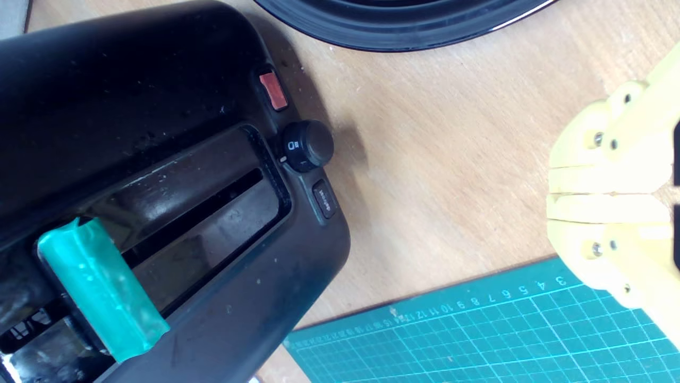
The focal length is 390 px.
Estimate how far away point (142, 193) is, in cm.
20.8
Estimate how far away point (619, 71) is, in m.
0.213
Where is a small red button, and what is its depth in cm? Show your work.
Location: (268, 78)
Edge pixels: (266, 73), (282, 108)
Span in pixels = √((282 − 266)² + (108 − 73)²) = 38 px
Real span ≈ 2.8 cm
Distance from the camera = focal length × real span / span in pixels = 390 × 2.8 / 38 = 28.7 cm
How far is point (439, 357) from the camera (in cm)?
39.5
